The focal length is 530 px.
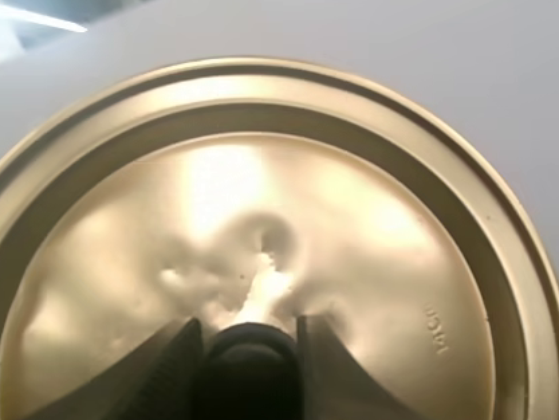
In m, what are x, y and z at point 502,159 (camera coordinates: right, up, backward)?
(0.159, 0.036, -0.366)

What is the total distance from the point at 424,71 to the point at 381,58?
3.1cm

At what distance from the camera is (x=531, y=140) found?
36.1cm

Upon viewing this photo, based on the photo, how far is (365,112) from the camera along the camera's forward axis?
151 millimetres

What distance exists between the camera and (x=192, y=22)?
1.194 ft

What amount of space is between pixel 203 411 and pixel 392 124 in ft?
0.300

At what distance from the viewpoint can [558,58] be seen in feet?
1.125

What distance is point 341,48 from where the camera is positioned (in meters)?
0.357

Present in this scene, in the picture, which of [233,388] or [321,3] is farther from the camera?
[321,3]

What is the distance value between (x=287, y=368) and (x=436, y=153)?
0.243ft

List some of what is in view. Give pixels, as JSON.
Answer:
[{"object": "lid", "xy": [425, 240]}]

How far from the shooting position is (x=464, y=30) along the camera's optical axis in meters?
0.347

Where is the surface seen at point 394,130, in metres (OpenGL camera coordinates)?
(0.033, 0.023, -0.150)

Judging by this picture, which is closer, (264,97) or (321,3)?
(264,97)

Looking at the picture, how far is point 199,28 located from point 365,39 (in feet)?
0.374

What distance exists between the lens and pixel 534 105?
35.3 centimetres

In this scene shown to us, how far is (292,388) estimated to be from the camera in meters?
0.116
